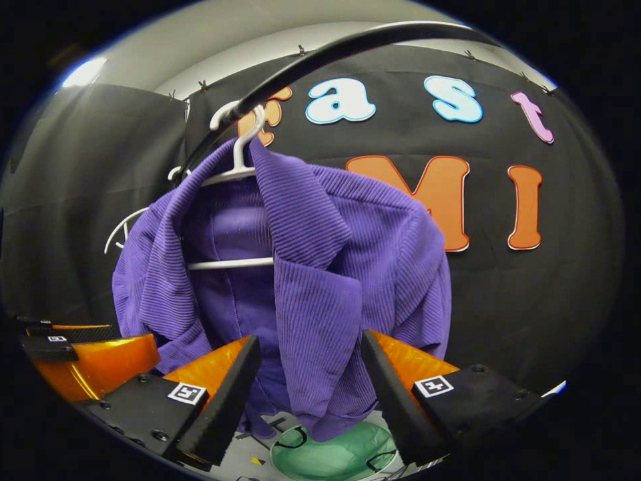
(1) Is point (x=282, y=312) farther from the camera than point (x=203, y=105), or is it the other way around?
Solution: point (x=203, y=105)
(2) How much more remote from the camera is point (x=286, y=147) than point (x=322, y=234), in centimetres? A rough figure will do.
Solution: about 50cm
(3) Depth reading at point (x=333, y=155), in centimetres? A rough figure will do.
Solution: about 62cm
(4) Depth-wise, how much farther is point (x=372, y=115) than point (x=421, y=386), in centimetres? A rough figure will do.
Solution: about 49cm
